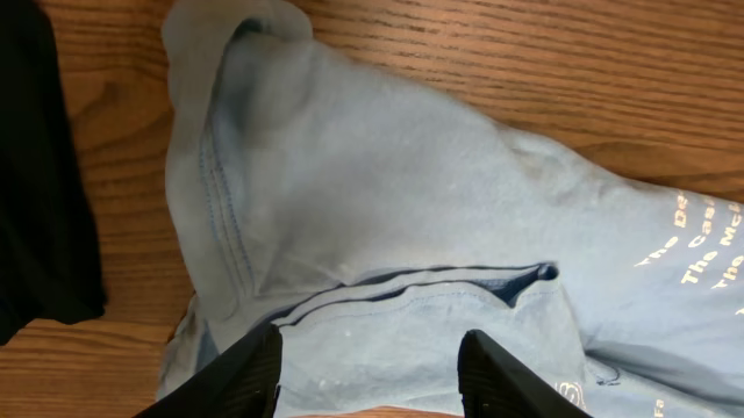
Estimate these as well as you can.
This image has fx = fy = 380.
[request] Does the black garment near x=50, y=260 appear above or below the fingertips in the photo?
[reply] above
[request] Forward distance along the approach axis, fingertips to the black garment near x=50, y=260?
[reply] ~5.9cm
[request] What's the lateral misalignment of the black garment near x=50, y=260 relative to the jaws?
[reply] 13.3cm to the left
